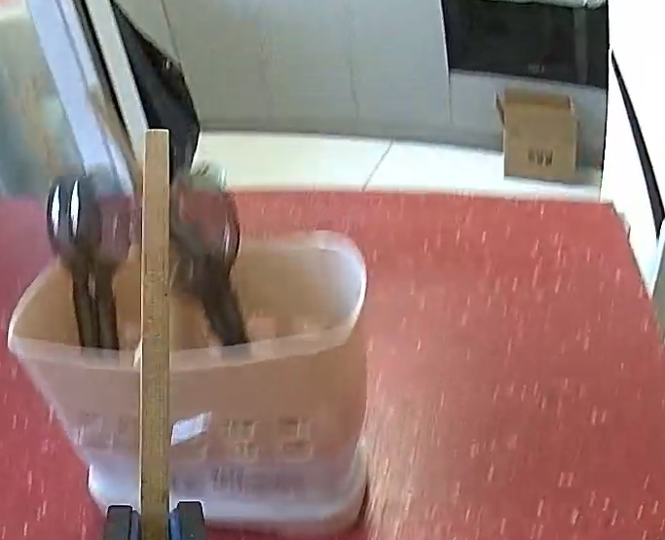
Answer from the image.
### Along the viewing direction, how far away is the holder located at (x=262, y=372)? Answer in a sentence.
From where the picture was taken, the holder located at (x=262, y=372) is about 22 centimeters away.

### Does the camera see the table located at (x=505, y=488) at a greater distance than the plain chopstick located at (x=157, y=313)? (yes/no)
Yes

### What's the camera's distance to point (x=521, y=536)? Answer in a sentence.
The distance from the camera to point (x=521, y=536) is 28 centimeters.

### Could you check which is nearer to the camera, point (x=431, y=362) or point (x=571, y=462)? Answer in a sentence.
The nearer to the camera, of point (x=431, y=362) and point (x=571, y=462), is point (x=571, y=462).

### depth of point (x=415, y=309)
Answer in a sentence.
The camera sees point (x=415, y=309) at a depth of 44 centimeters.

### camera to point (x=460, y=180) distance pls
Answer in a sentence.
The estimated depth of point (x=460, y=180) from the camera is 182 centimeters.

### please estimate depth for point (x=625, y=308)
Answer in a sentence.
Judging by eye, point (x=625, y=308) is 42 centimeters from the camera.

